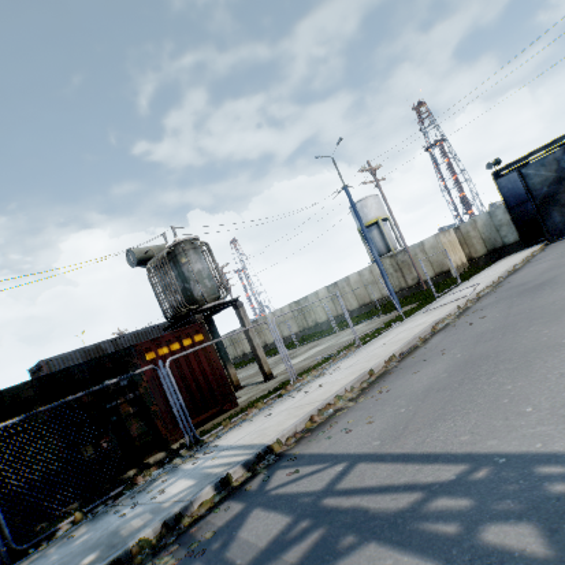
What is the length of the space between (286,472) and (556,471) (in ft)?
12.7

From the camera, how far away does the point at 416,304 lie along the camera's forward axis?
24.1m

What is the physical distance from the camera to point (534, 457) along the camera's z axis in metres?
3.80

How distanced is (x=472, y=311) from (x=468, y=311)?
0.40 m

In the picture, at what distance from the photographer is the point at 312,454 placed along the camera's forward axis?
6656mm

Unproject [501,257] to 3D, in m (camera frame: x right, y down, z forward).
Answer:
(16.51, -1.75, 32.16)

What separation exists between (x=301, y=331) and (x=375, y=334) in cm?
2451

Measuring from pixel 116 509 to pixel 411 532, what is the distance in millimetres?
6143

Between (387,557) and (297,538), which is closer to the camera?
(387,557)

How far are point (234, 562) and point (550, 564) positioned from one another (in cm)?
301

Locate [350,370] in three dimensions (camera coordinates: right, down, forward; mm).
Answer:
(1873, 2407, 11666)

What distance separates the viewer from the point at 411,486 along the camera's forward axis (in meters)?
4.29

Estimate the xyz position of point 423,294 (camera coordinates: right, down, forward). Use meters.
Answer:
(8.85, 0.86, 26.88)

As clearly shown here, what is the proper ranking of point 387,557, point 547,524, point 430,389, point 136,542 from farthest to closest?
point 430,389, point 136,542, point 387,557, point 547,524

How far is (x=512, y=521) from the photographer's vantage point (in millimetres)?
3083

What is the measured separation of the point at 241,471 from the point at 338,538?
11.4ft

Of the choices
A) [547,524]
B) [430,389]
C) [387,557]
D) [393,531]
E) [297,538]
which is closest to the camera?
[547,524]

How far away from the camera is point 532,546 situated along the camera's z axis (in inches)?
108

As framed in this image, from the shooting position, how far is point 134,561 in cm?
551

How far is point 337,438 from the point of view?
22.7 feet

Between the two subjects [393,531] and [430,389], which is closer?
[393,531]

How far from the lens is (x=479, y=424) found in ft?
16.5

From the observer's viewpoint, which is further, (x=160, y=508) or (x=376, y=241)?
(x=376, y=241)
